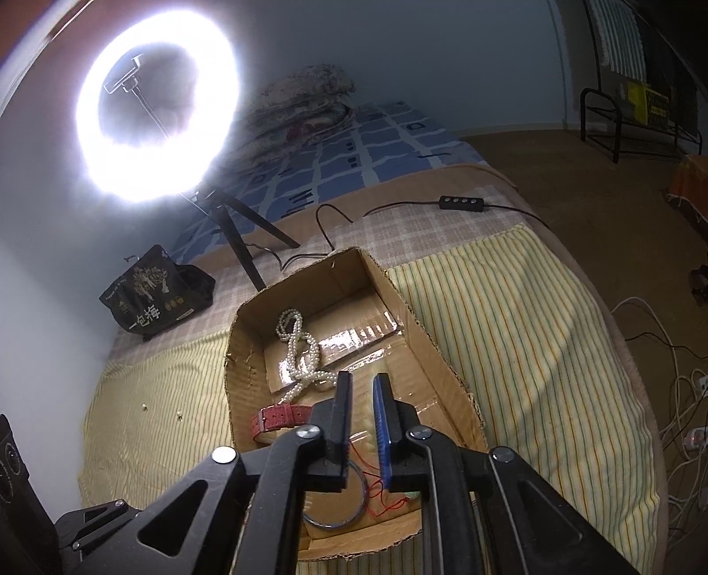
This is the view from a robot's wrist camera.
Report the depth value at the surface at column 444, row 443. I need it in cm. 7.2 cm
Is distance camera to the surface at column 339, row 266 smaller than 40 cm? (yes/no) yes
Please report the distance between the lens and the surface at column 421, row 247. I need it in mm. 349 mm
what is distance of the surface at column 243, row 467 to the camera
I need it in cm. 6.5 cm
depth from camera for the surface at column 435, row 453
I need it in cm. 6.8 cm
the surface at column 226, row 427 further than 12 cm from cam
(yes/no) yes
